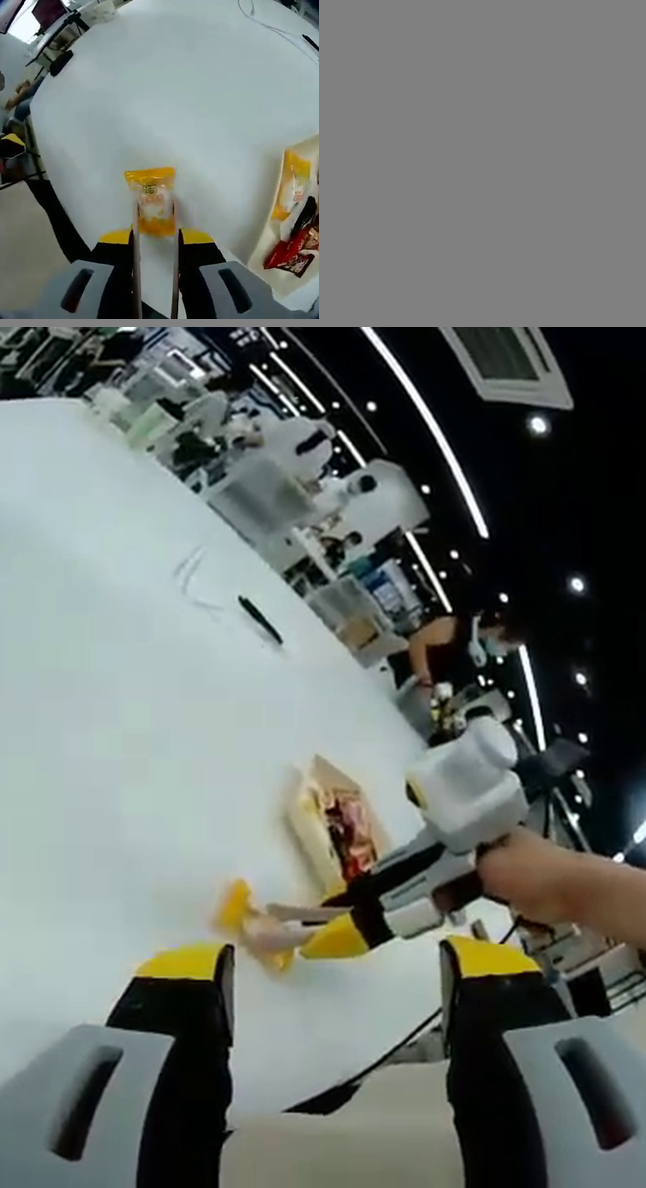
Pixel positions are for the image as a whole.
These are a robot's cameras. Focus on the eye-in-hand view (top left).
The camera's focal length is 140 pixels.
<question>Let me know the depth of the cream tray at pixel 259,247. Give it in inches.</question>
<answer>4.2 inches</answer>
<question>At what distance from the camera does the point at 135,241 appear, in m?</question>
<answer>0.089 metres</answer>
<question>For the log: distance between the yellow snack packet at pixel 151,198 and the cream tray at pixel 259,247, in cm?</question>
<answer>14.2 centimetres</answer>
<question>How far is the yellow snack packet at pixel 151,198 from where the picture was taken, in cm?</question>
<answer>13.8 centimetres</answer>
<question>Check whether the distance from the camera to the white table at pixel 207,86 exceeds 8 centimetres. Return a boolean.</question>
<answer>True</answer>
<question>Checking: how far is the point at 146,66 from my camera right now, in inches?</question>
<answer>7.2 inches</answer>
